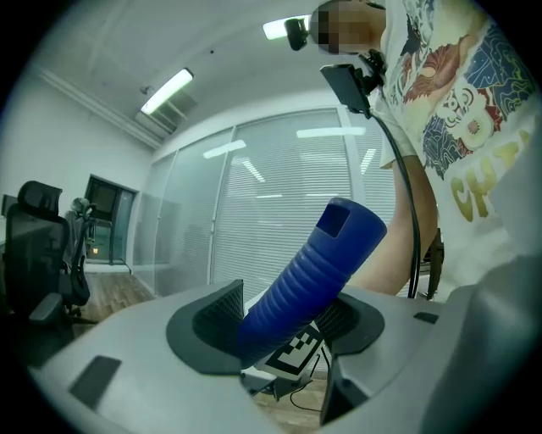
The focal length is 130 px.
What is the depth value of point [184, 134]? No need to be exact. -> 185 cm
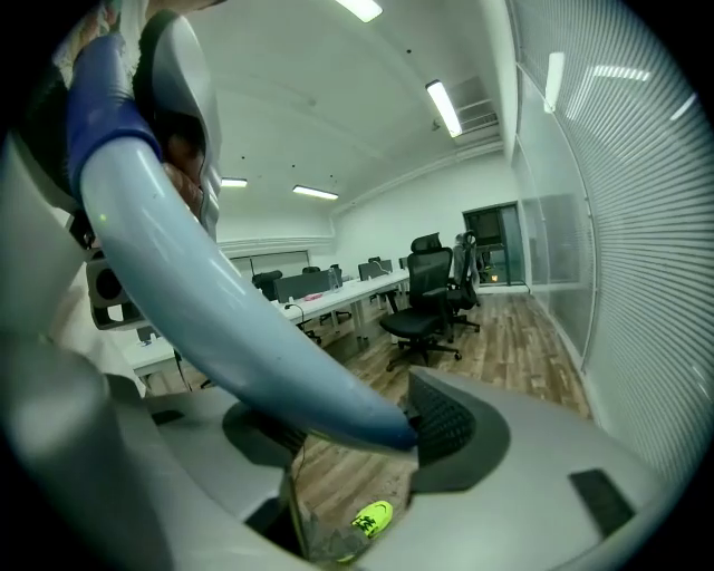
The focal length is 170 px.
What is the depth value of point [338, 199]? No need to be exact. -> 496 cm
